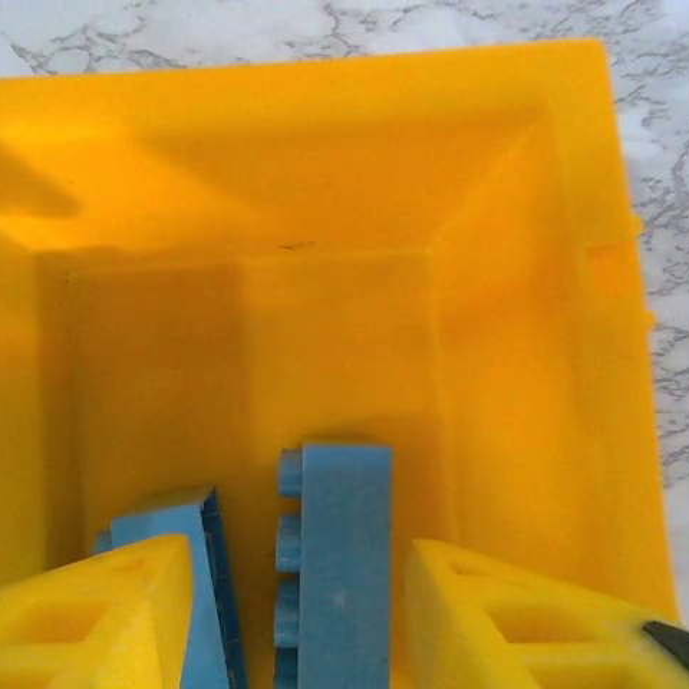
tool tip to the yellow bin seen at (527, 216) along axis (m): 0.022
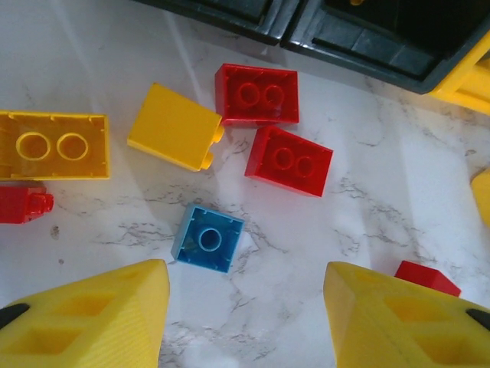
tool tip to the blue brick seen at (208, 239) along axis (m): 0.063
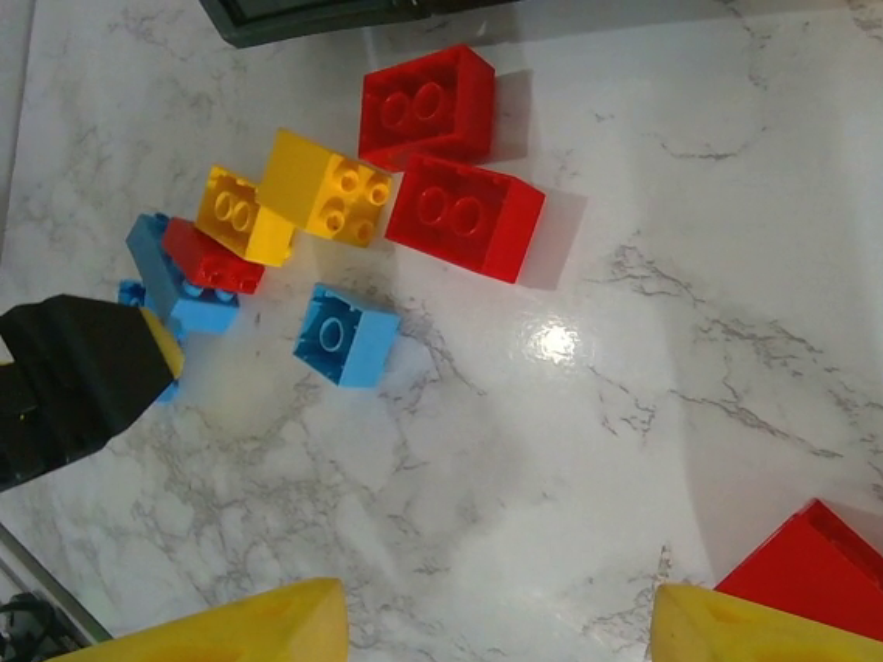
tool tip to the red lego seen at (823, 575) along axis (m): 0.031
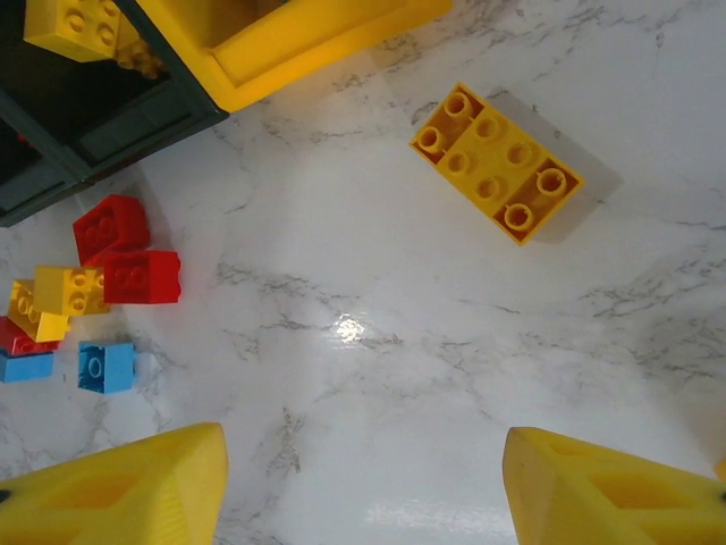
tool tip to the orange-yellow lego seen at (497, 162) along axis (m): 0.101
